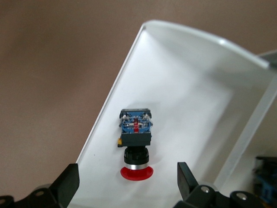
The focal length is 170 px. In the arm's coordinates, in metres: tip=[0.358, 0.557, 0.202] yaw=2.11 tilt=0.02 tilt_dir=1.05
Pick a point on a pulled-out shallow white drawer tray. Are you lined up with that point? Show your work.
Pulled-out shallow white drawer tray: at (181, 86)
Spot straight below the gripper: (130, 144)
Error right in the picture: about 0.072 m
Error up in the picture: about 0.074 m
Picture right, in the arm's axes = (cos(yaw), sin(yaw)) = (cos(2.11), sin(2.11)) = (-0.513, 0.858)
Picture up, in the arm's axes = (-sin(yaw), cos(yaw)) = (-0.858, -0.513)
Move = error right * picture right + error up * picture up = 0.072 * (-0.513, 0.858) + 0.074 * (-0.858, -0.513) = (-0.100, 0.024) m
New position = tip + move = (0.358, 0.557) + (-0.100, 0.024) = (0.258, 0.581) m
Length of the move = sqrt((-0.100)^2 + 0.024^2) = 0.103 m
Lined up (within 0.02 m)? 0.103 >= 0.02, so no
